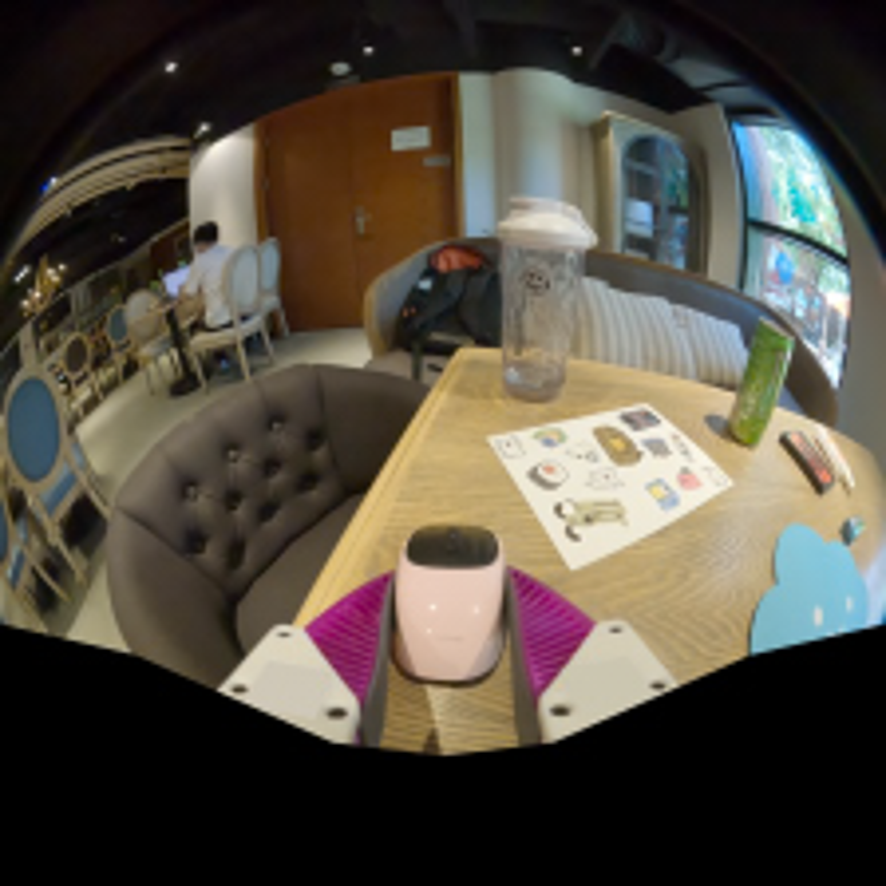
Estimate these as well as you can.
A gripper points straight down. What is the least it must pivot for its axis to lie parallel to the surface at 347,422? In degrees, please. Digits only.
25
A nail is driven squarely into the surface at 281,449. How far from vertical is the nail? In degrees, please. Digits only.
72
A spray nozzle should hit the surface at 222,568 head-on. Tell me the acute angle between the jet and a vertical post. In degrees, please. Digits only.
75
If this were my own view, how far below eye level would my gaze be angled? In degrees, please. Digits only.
37
